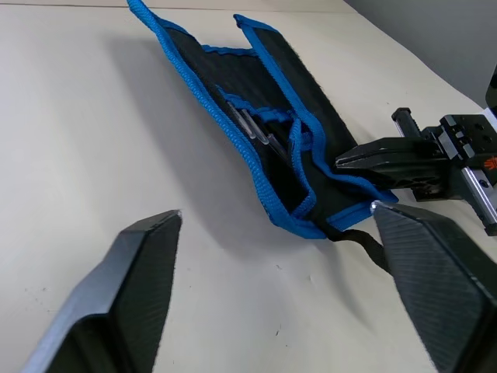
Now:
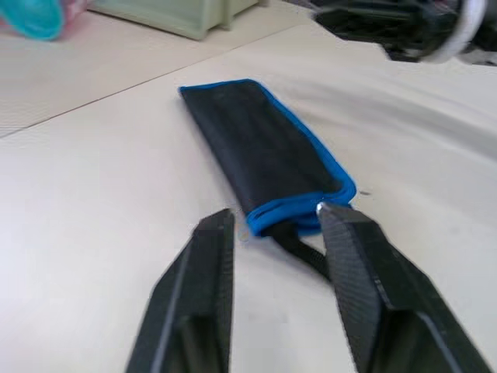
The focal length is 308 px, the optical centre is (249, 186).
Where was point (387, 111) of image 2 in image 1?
hidden
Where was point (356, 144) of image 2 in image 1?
hidden
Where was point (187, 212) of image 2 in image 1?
[221, 156]
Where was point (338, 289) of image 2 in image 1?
on the gripper
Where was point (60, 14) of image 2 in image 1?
out of view
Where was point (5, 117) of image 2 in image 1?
out of view
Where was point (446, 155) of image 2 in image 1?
hidden
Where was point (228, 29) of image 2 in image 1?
out of view
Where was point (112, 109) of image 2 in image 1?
hidden
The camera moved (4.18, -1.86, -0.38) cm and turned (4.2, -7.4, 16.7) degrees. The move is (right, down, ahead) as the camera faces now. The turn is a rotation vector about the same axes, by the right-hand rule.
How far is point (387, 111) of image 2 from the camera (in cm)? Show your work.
Same point in image 1: hidden, so can't triangulate
Estimated depth ≈ 33.3 cm
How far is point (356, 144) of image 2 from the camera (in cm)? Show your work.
Same point in image 1: hidden, so can't triangulate
Estimated depth ≈ 27.3 cm
